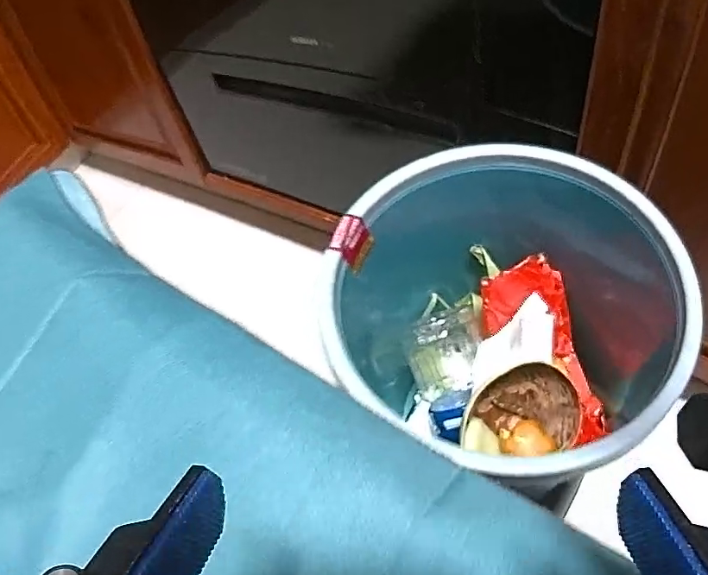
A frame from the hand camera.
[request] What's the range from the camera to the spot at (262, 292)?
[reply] Estimated at 34.5 in.
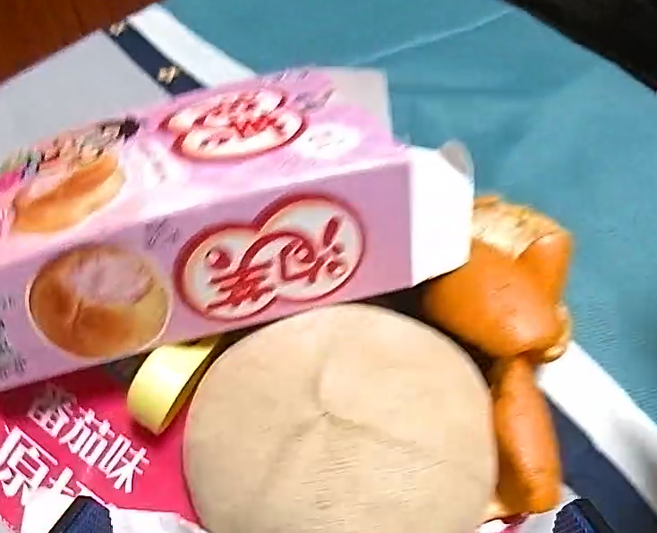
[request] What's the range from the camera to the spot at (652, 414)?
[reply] Estimated at 7.2 in.
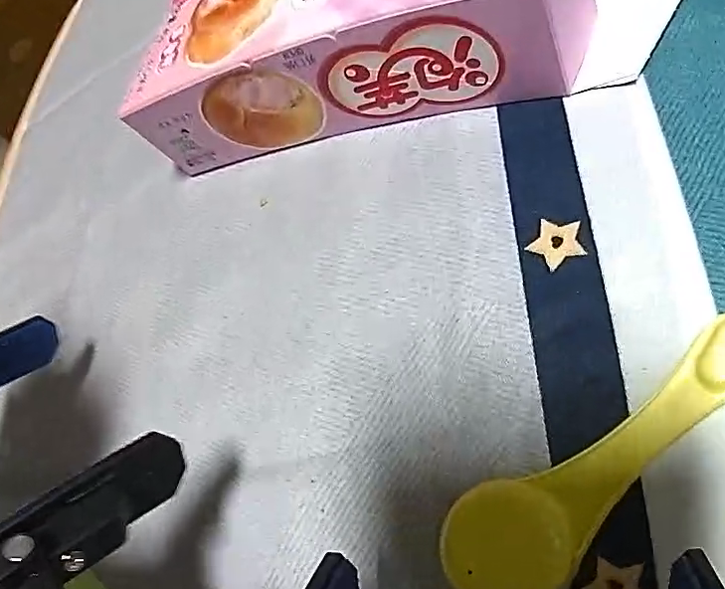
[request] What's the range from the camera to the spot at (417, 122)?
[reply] Estimated at 7.7 in.
